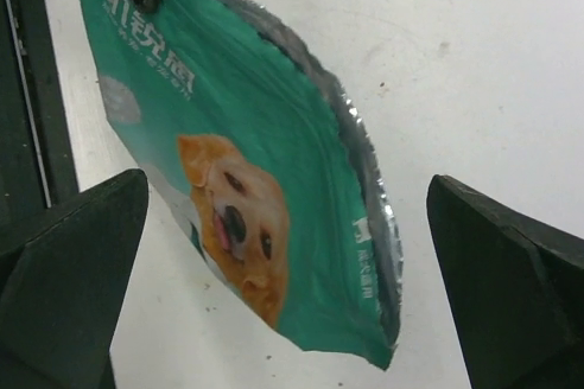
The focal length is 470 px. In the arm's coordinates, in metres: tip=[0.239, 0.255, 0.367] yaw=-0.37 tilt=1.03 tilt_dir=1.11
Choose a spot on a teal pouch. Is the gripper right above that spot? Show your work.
Teal pouch: pixel (245, 133)
Where the gripper would land: (270, 187)
Offset right in the picture ≈ -0.011 m
Offset up in the picture ≈ 0.023 m
Picture right, in the arm's axes = (cos(yaw), sin(yaw)) = (cos(-0.37), sin(-0.37)) = (0.932, -0.362)
Picture up, in the arm's axes = (-sin(yaw), cos(yaw)) = (0.362, 0.932)
Move = offset right * picture right + offset up * picture up = -0.011 * (0.932, -0.362) + 0.023 * (0.362, 0.932) = (-0.002, 0.025) m
New position = tip + move = (0.239, 0.255) + (-0.002, 0.025) = (0.237, 0.280) m
Length of the move = sqrt((-0.002)^2 + 0.025^2) = 0.025 m
Lined up (within 0.02 m)? 0.025 >= 0.02, so no
